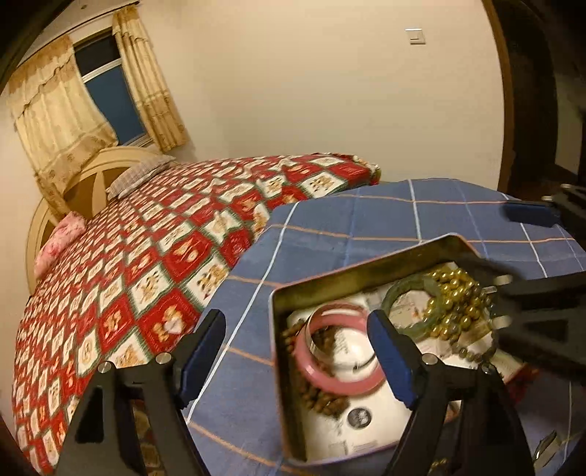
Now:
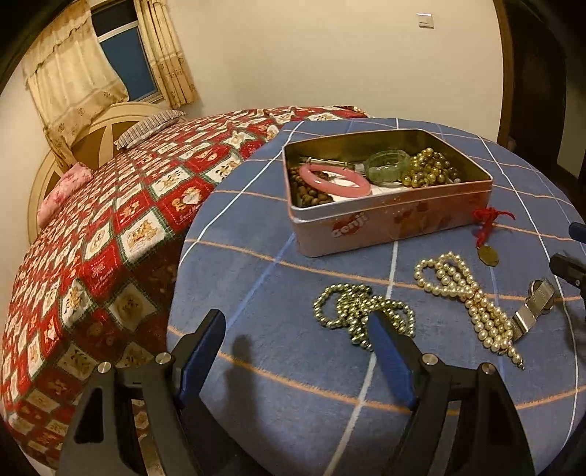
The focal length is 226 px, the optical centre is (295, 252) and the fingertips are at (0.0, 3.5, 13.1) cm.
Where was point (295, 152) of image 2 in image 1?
[288, 304]
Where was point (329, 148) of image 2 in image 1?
[335, 283]
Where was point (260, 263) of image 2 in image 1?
[260, 469]
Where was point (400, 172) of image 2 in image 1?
[427, 325]
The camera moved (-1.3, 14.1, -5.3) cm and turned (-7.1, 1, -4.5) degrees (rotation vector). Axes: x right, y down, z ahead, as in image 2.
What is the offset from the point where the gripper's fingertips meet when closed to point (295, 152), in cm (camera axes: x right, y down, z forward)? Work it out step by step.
Match in image 1: (288, 304)
Lens distortion: small
With the camera's turn undone = (288, 304) rotated by (7.1, -1, 4.5) degrees = (281, 274)
Parallax in y = 274 - 152 = 122 px
Pixels from centre = 274 - 252 = 22 px
Depth = (focal length * move down - pixels from centre * move ahead) / parallax = (226 * 14.1 - 22 * (-5.3)) / 122 = (3186.6 - (-116.6)) / 122 = 3303.2 / 122 = 27.1 cm
Right of the camera ~ 0.0 cm
Down from the camera ~ -12.8 cm
From the fingertips = (right, down, depth) - fingertips = (0.0, -12.8, 27.1) - (0.0, 3.5, 13.1) = (0.0, -16.3, 14.0) cm
Between the fingers? no
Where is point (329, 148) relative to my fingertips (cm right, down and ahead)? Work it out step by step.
Match in image 1: (335, 283)
Lens distortion: too large to triangulate
Depth by eye ~ 26.8 cm
Right of the camera ~ 4.5 cm
Down from the camera ~ -13.5 cm
From the fingertips = (right, down, depth) - fingertips = (4.5, -13.5, 26.8) - (0.0, 3.5, 13.1) = (4.5, -17.0, 13.7) cm
Between the fingers? no
